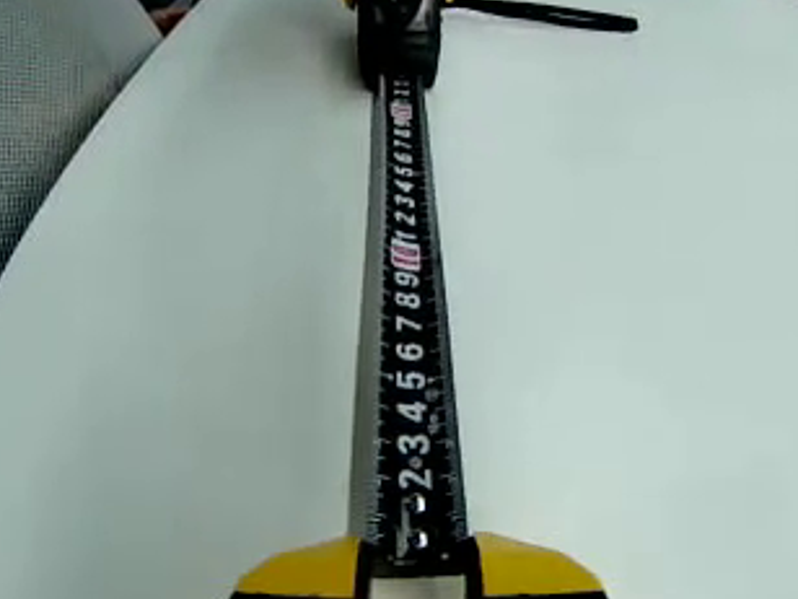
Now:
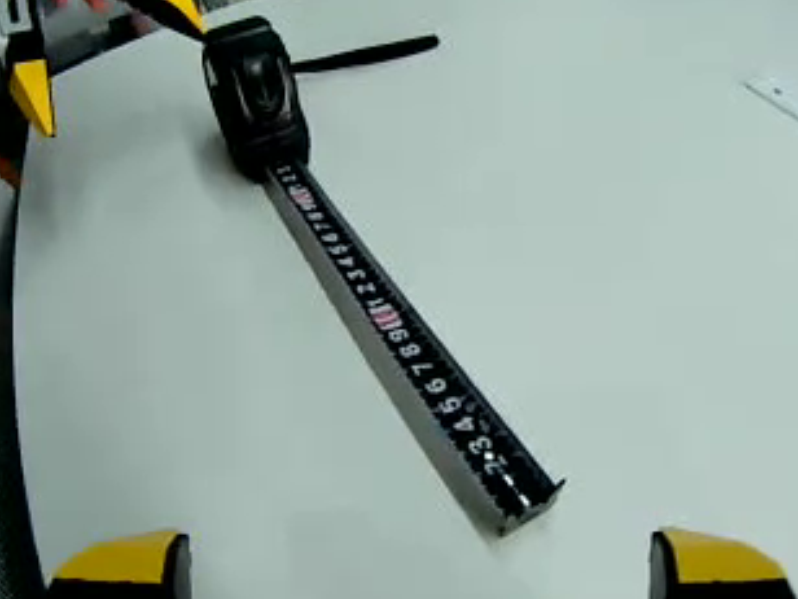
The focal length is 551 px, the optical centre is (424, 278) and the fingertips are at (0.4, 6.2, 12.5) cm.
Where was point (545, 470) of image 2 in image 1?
[465, 514]
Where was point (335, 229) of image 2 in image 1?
[414, 152]
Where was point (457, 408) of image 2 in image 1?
[416, 388]
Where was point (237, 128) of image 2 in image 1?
[366, 27]
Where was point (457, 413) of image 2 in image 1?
[412, 394]
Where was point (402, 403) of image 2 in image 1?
[364, 356]
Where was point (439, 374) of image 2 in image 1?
[421, 340]
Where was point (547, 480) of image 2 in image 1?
[463, 527]
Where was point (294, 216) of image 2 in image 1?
[381, 128]
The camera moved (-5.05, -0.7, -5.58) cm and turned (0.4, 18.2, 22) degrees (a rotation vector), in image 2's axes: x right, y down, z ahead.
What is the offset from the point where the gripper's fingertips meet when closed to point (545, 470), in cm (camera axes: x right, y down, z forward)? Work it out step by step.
Same point in image 1: (465, 514)
Lens distortion: noticeable, but triangulation still works here
Without the rotation = (465, 514) rotated by (-0.4, -18.2, -22) degrees = (380, 519)
Parallax in x = 380 - 545 = -165 px
Pixels from centre = 380 - 424 = -44 px
Depth = (focal length * move right - pixels from centre * move ahead) / parallax = (551 * (-5.05) - (-44) * (-5.58)) / (-165) = (-2782.55 - 245.52) / (-165) = -3028.07 / (-165) = 18.4 cm
Right of the camera ≈ 4.3 cm
Down from the camera ≈ 6.8 cm
Offset = (right, down, depth) - fingertips = (4.3, 6.8, 18.4) - (0.4, 6.2, 12.5) = (3.9, 0.6, 5.9) cm
Between the fingers? no
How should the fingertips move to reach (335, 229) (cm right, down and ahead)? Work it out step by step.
Same point in image 1: (414, 152)
Lens distortion: small
Without the rotation = (414, 152) rotated by (-0.4, -18.2, -22) degrees = (186, 196)
Parallax in x = 186 - 335 = -149 px
Pixels from centre = 186 - 424 = -238 px
Depth = (focal length * move right - pixels from centre * move ahead) / parallax = (551 * (-5.05) - (-238) * (-5.58)) / (-149) = (-2782.55 - 1328.04) / (-149) = -4110.59 / (-149) = 27.6 cm
Right of the camera = (x - centre x) * depth / focal length = (335 - 424) * 27.6 / 551 = -4.5 cm
Down from the camera = (y - centre y) * depth / focal length = (229 - 278) * 27.6 / 551 = -2.5 cm
Offset = (right, down, depth) - fingertips = (-4.5, -2.5, 27.6) - (0.4, 6.2, 12.5) = (-4.9, -8.7, 15.1) cm
Between the fingers? no
